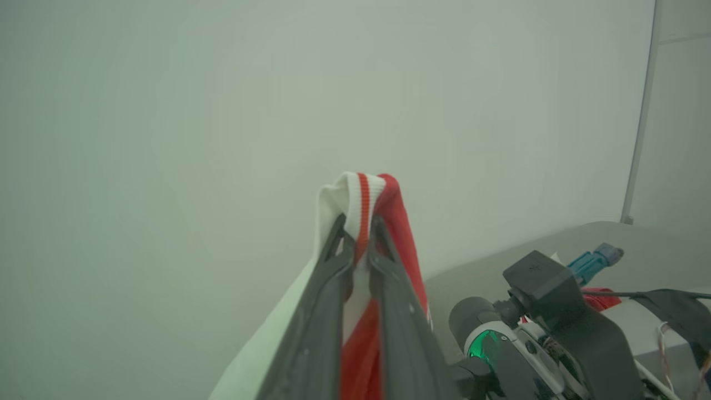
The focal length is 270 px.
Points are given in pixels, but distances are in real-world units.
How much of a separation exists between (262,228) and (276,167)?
13.9 centimetres

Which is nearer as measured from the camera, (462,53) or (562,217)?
(462,53)

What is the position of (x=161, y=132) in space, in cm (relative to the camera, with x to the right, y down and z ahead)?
(-33.8, -13.6, 44.5)

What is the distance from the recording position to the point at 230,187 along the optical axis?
528 millimetres

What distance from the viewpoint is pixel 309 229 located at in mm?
642

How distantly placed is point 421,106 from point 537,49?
18.40 inches

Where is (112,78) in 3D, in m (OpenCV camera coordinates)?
(-0.382, -0.208, 0.390)

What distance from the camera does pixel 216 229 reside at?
1.783ft

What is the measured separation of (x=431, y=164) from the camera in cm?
75.4

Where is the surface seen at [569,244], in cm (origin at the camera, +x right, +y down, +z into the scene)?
(75.5, 11.5, 94.4)

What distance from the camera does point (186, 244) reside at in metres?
0.524

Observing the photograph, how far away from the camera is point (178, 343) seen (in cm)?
56.1

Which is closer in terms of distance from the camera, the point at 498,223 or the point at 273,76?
the point at 273,76

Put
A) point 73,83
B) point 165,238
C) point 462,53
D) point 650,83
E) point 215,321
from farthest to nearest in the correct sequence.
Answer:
1. point 650,83
2. point 462,53
3. point 215,321
4. point 165,238
5. point 73,83

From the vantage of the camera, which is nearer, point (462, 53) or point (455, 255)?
point (462, 53)

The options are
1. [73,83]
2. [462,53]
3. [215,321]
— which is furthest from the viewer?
[462,53]

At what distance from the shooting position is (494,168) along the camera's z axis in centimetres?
86.1

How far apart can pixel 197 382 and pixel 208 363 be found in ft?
0.178

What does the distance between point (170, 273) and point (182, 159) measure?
0.231m

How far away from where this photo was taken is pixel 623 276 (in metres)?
0.707

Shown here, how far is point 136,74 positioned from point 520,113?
0.978 meters

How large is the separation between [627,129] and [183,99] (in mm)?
1475

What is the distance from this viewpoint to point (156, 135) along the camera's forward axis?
0.443m
